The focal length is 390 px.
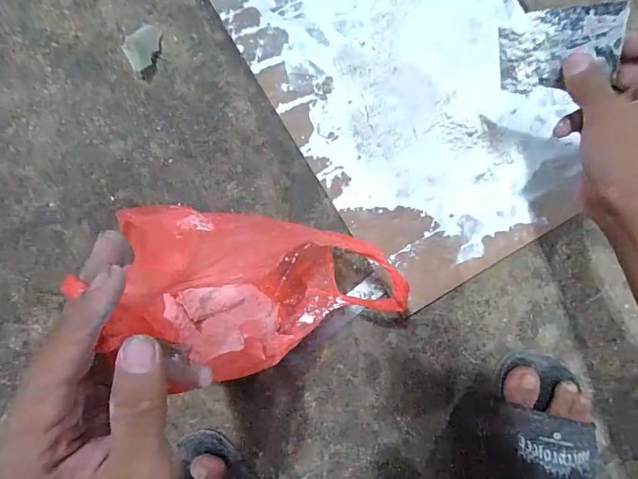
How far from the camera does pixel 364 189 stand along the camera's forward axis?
16.96 inches

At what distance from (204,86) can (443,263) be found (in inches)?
13.07

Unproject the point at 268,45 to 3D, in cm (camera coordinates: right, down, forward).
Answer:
(-5.5, -20.9, 42.8)

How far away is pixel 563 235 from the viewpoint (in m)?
0.431

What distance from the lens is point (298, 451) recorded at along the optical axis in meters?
0.441

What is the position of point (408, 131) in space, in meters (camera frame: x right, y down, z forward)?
(0.098, -0.117, 0.429)

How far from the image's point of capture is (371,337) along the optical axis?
44.0 centimetres

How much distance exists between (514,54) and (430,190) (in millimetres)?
152

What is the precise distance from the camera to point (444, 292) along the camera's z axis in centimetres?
42.9

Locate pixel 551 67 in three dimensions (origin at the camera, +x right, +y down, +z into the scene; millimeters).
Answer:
(184, -136, 316)

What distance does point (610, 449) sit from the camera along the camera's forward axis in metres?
0.439

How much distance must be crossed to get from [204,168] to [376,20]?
24.5 cm

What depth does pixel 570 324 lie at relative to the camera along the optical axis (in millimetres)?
436

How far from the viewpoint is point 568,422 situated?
397 millimetres

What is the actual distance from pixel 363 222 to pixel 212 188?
17.3 cm

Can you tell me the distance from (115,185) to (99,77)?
0.120 metres

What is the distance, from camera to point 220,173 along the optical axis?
440 mm

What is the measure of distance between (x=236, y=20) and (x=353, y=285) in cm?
31.3
